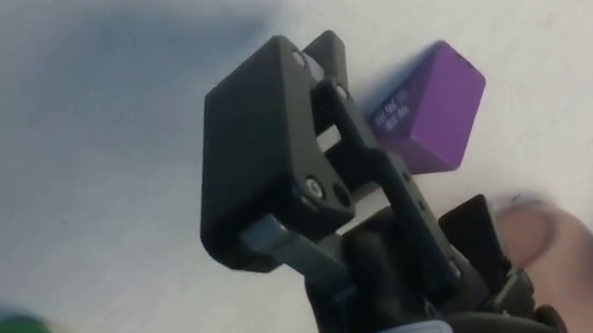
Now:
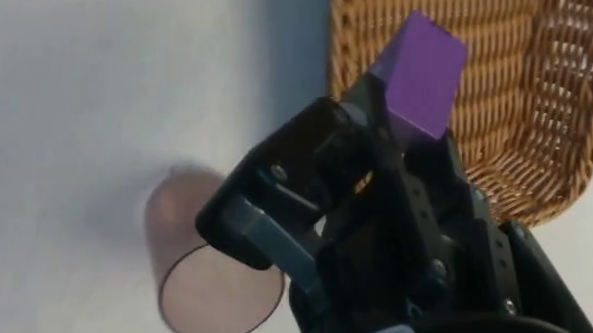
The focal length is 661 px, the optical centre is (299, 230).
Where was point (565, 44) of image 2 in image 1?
out of view
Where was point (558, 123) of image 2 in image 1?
out of view
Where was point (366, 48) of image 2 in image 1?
out of view
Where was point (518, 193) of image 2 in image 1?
out of view
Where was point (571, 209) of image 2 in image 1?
out of view
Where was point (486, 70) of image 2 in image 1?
out of view
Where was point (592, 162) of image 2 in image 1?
out of view
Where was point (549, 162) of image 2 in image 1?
out of view
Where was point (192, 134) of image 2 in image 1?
[567, 160]
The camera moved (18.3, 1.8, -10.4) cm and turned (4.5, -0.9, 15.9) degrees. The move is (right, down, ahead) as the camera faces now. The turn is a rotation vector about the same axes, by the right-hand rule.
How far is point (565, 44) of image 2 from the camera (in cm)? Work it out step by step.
Match in image 1: out of view, so can't triangulate
Estimated depth ≈ 42.0 cm
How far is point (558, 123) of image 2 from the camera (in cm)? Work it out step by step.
Match in image 1: out of view, so can't triangulate
Estimated depth ≈ 44.6 cm
